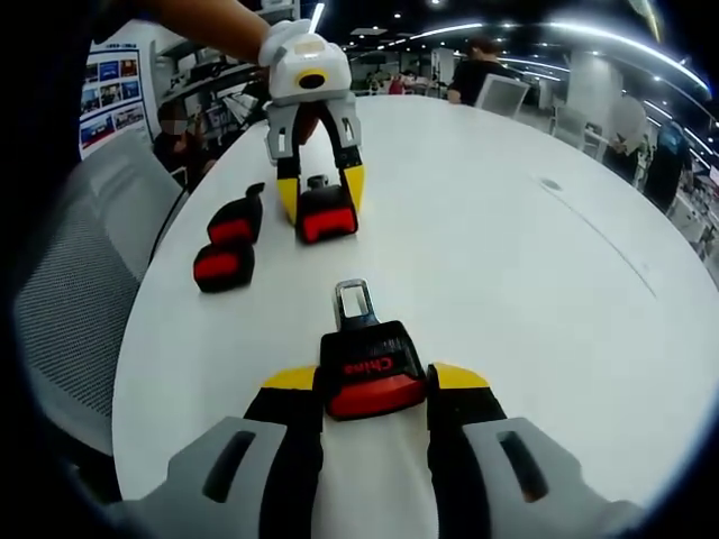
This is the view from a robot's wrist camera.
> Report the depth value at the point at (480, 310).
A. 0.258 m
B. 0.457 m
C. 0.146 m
C
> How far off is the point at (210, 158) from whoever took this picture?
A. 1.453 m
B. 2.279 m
A
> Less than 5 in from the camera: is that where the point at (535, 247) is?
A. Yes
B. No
B
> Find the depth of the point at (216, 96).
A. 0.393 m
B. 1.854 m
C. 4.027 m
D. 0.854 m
B
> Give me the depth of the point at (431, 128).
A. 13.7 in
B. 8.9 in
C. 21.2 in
C
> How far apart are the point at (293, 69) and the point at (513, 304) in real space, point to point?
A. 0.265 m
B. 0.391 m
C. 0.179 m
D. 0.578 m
A
